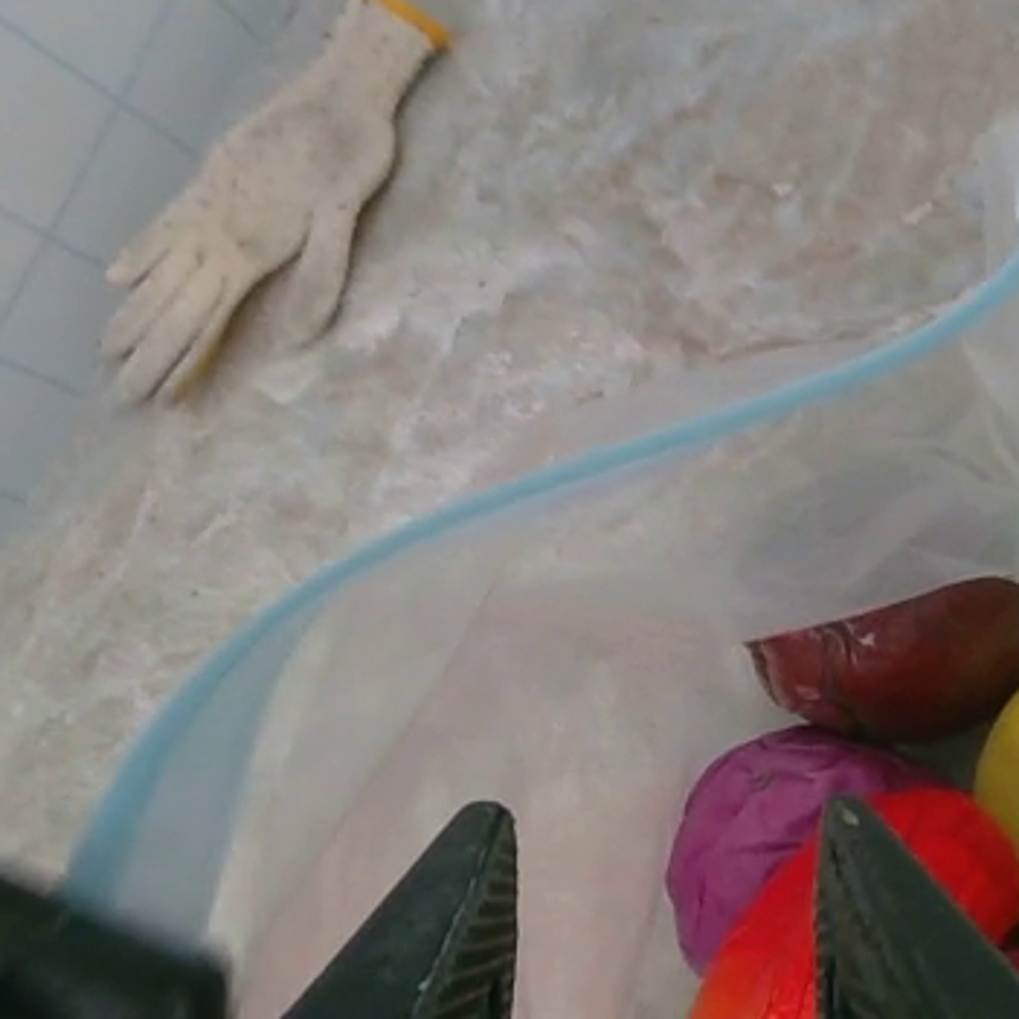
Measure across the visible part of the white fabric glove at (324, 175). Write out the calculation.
True size ≈ 23.3 cm
Edge pixels: (124, 400), (445, 40)
Apparent size = sqrt((445 - 124)^2 + (400 - 40)^2) = 482 px
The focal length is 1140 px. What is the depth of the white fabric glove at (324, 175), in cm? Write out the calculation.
Distance from the camera = focal length * true size / apparent size = 1140 * 23.3 / 482 = 55.1 cm
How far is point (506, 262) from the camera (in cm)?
47.0
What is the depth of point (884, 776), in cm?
27.0
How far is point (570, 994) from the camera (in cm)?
34.6
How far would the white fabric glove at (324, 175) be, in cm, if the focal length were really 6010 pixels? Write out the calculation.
Distance from the camera = focal length * true size / apparent size = 6010 * 23.3 / 482 = 290.5 cm
